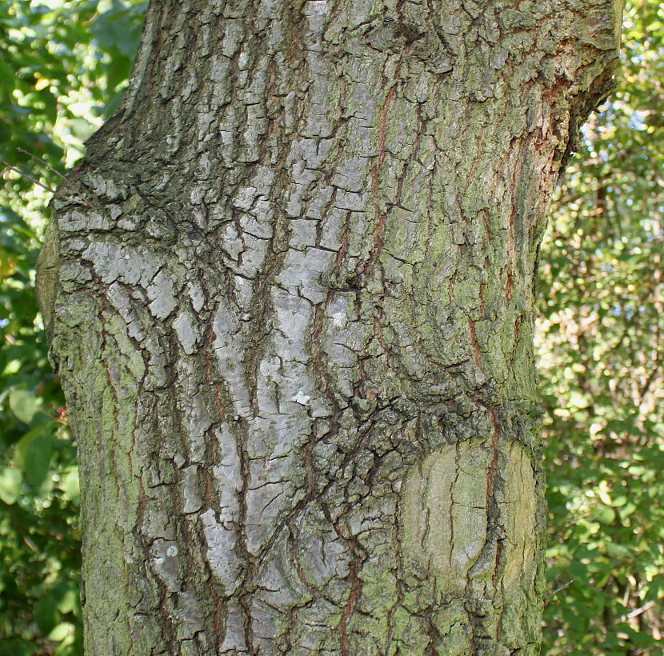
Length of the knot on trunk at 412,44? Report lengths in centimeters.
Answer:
6.3 cm
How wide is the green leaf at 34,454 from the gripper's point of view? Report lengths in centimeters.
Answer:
3.6 cm
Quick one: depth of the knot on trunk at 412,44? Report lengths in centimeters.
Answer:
64.8 cm
